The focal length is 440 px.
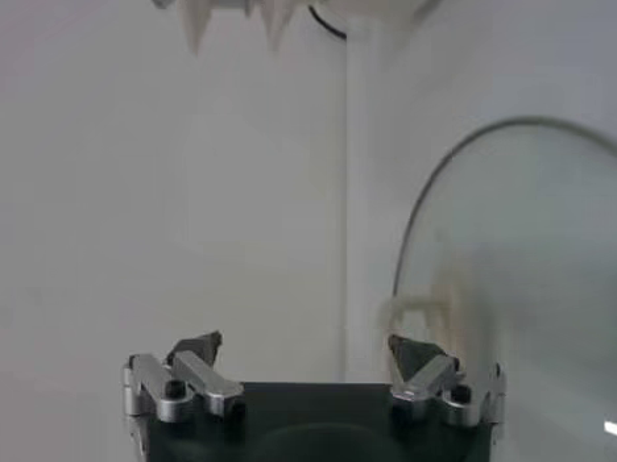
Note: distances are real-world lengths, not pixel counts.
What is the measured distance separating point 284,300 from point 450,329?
287 mm

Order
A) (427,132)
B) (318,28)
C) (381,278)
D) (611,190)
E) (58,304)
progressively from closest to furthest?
(611,190), (427,132), (381,278), (58,304), (318,28)

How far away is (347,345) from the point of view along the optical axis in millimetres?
559

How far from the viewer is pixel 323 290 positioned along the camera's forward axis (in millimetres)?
572

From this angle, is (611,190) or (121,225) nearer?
(611,190)

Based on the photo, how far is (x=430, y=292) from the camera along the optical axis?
0.340m

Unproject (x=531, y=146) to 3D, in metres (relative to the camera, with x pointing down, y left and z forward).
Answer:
(-0.045, -0.118, 0.234)

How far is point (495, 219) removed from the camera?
263 millimetres

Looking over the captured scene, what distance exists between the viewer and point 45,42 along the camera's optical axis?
21.62 inches

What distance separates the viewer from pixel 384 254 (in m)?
0.438

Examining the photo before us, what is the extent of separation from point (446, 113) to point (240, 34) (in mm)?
372

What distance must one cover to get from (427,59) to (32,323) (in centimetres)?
53.4

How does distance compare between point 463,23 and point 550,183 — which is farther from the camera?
point 463,23

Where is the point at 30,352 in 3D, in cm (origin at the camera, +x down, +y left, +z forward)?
(15.0, 34.5, 51.8)

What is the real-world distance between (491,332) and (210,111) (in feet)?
1.464

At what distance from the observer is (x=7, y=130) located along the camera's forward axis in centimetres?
53.5

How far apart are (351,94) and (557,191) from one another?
0.380 meters

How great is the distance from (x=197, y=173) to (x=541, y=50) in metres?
0.427

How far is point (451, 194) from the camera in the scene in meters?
0.312

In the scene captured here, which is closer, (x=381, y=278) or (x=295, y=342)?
(x=381, y=278)

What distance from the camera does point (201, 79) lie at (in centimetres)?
57.2

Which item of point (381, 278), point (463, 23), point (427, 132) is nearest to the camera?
point (463, 23)

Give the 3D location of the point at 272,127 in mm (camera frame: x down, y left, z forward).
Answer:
(-139, 49, 579)
